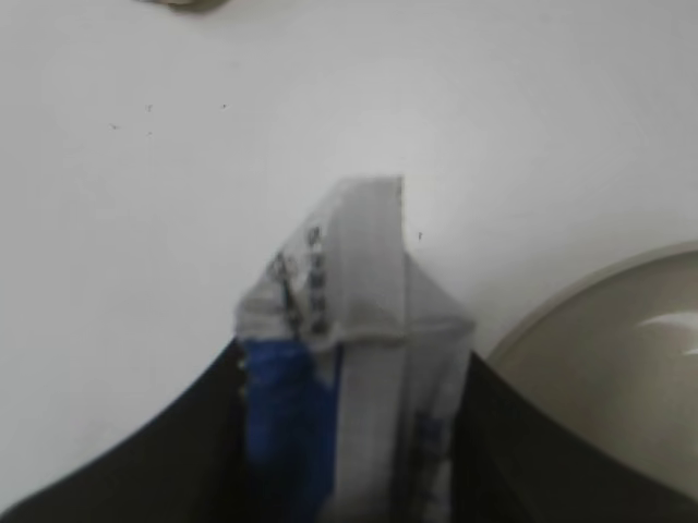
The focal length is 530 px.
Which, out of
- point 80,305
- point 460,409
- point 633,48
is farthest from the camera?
point 80,305

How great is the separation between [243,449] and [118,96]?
0.20 metres

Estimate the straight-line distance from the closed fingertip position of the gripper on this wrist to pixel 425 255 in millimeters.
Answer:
91

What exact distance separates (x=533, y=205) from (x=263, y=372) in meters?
0.15

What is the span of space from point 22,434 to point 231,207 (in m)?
0.15

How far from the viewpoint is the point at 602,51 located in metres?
0.18

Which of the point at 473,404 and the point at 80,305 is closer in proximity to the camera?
the point at 473,404

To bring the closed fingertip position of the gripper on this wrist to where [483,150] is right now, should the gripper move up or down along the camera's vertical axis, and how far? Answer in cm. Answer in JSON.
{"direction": "up", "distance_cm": 5.9}

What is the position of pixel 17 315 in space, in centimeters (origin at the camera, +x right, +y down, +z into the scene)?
(-15.7, 3.5, 25.4)

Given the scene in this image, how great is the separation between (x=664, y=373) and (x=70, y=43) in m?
0.27

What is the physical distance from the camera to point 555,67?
0.19m

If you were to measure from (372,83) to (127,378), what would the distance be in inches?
6.52

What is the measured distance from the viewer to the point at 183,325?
0.23 meters

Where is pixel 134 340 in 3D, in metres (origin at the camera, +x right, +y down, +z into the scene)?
(-0.096, 0.044, 0.238)

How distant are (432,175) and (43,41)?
0.608 feet

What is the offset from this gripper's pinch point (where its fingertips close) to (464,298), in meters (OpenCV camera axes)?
(0.044, -0.004, 0.082)

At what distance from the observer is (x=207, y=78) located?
0.730 ft

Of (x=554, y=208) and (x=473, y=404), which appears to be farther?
(x=554, y=208)

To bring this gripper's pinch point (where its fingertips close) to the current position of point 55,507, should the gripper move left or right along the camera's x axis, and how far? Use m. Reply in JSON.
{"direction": "left", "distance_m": 0.030}

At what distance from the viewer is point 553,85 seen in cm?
18.9

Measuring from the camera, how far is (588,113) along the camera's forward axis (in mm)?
187

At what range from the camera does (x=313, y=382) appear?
6.9cm

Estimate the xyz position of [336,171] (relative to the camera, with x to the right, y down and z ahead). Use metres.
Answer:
(-0.006, -0.028, 0.211)

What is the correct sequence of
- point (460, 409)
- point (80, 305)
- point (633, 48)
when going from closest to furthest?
point (460, 409)
point (633, 48)
point (80, 305)

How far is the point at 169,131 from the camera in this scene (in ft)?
0.75

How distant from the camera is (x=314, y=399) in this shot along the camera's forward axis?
0.231ft
